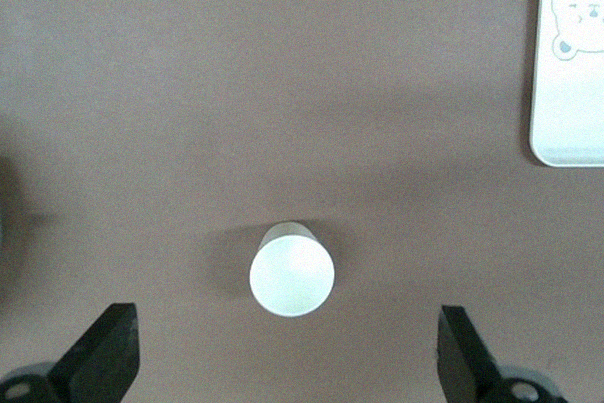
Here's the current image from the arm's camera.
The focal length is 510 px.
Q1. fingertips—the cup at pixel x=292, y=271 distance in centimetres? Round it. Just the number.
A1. 30

